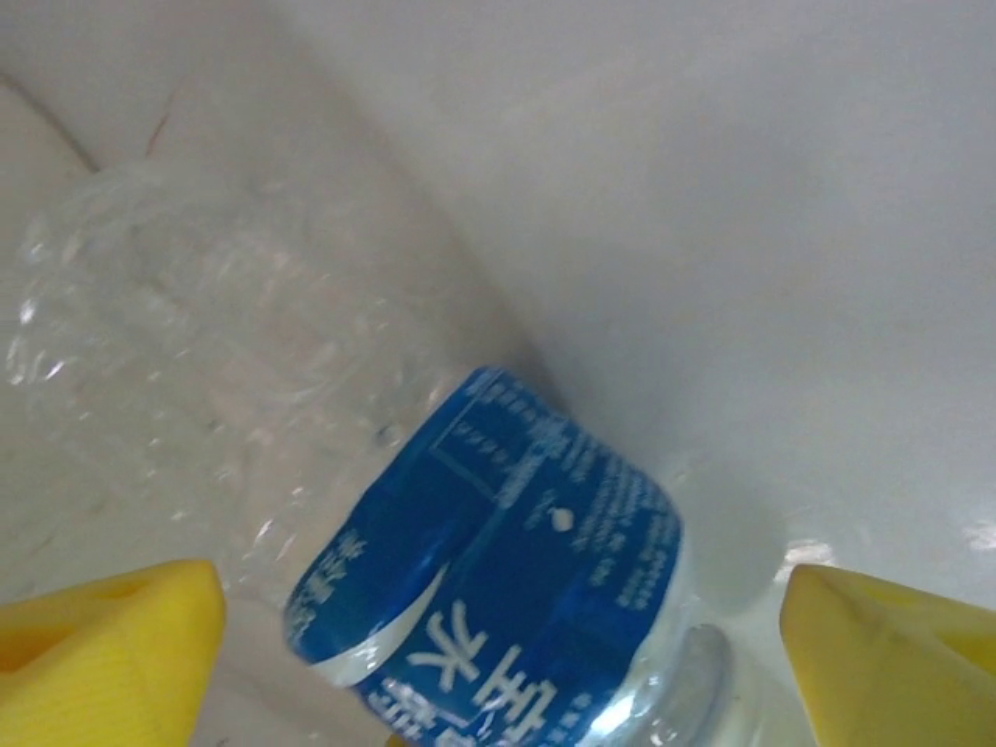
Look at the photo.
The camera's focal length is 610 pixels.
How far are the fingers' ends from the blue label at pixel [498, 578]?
Something like 1.1 centimetres.
